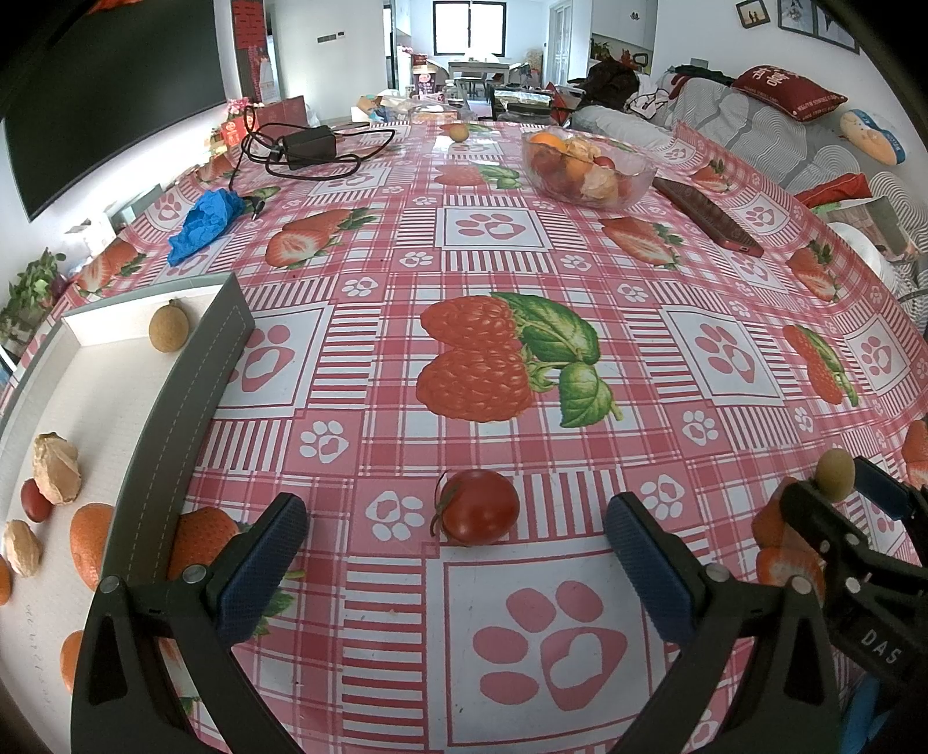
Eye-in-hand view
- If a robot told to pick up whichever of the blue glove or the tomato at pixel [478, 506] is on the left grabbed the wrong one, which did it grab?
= the tomato
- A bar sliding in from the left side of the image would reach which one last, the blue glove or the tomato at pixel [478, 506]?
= the tomato
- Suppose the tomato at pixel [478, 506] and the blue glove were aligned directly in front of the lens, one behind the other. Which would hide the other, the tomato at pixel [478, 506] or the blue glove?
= the tomato
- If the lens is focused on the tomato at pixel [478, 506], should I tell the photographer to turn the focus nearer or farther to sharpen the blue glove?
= farther
